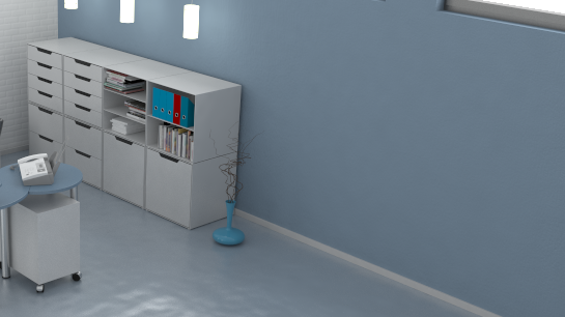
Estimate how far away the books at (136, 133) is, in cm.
812.2
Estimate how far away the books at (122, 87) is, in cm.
796.3
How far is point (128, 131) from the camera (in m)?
8.110
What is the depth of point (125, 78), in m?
7.914
